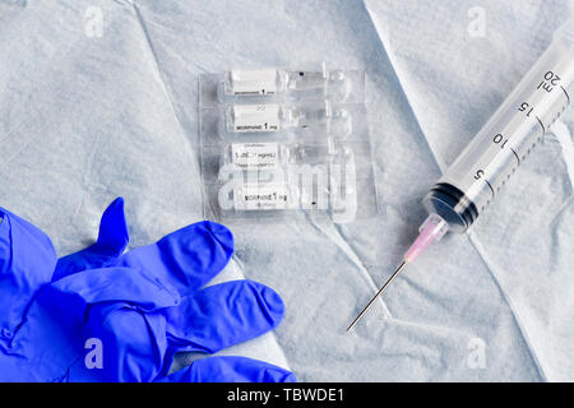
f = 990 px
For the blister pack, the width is 65 millimeters.
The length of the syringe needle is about 36 millimeters.
